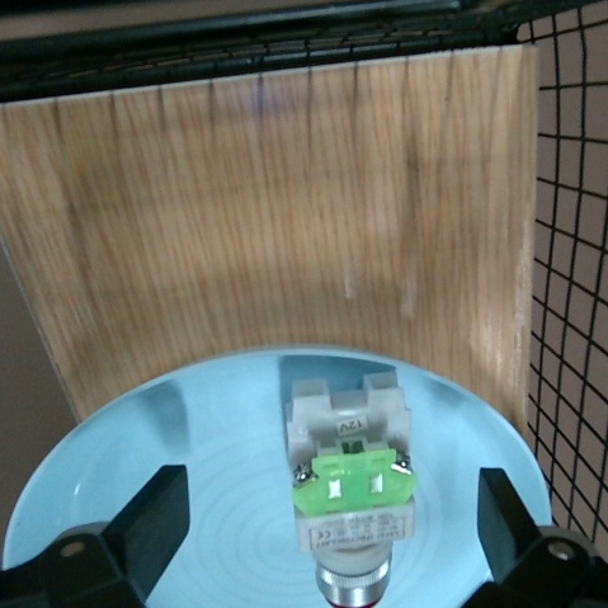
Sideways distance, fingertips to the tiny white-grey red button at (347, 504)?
5 mm right

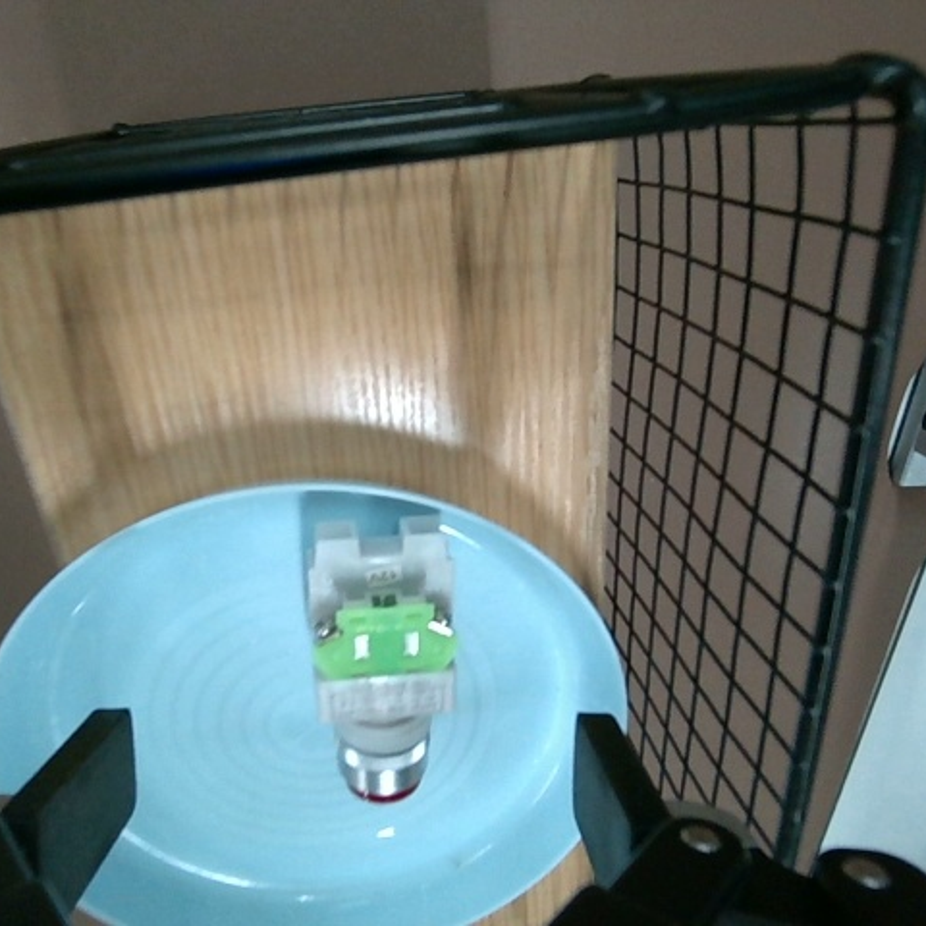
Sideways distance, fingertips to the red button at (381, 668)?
5 mm right

